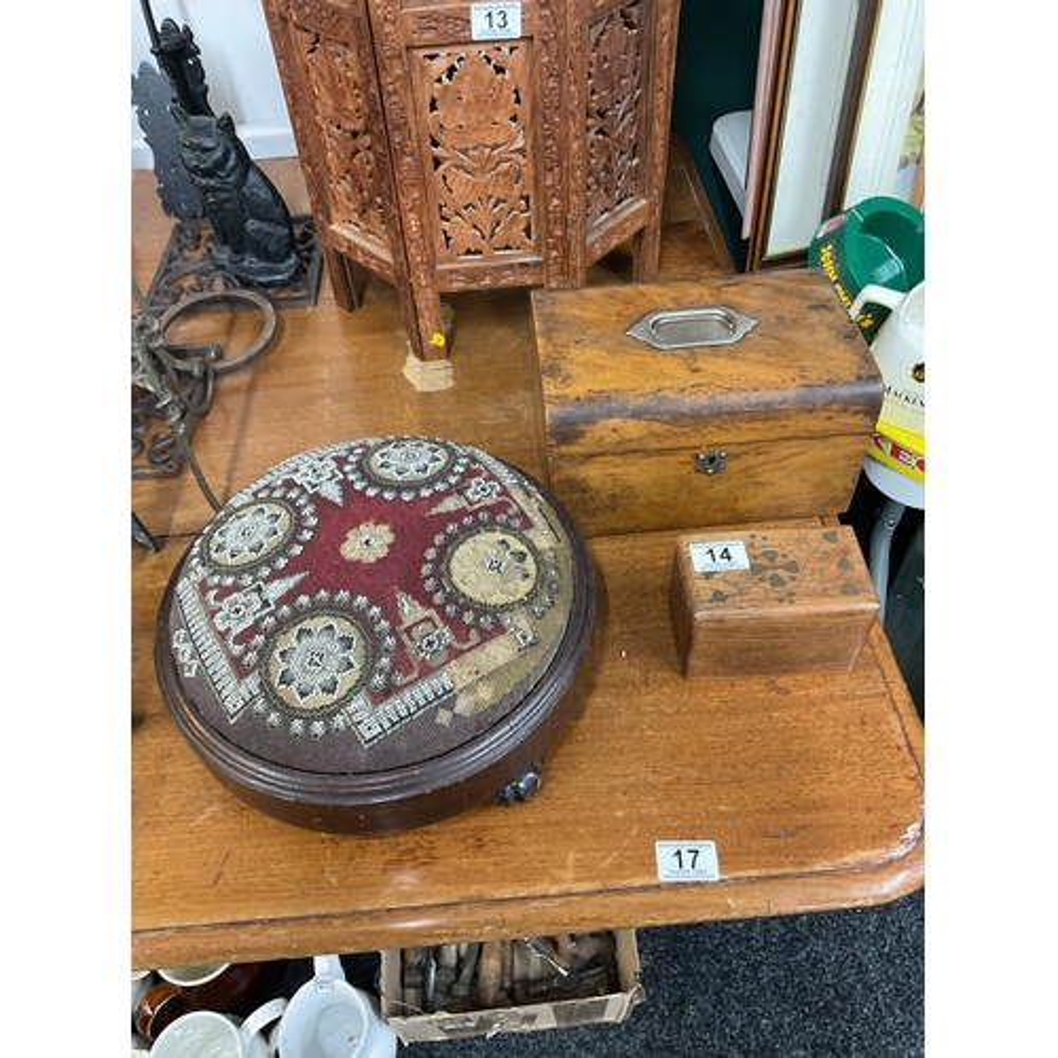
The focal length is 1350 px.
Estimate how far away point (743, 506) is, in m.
1.117
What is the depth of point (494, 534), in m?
0.964
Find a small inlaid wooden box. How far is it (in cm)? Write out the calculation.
Location: (771, 602)
Edge pixels: (671, 608), (874, 595)
Size in the image = √((874 - 671)² + (608 - 595)²) = 203 px
Actual size ≈ 15.0 cm
Distance = focal length × actual size / size in the image = 1350 × 15.0 / 203 = 99.8 cm
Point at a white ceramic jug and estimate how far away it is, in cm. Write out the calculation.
Location: (900, 354)
Edge pixels: (891, 290), (908, 432)
Size in the image = √((908 - 891)² + (432 - 290)²) = 143 px
Actual size ≈ 12.1 cm
Distance = focal length × actual size / size in the image = 1350 × 12.1 / 143 = 114.2 cm
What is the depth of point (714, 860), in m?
0.946
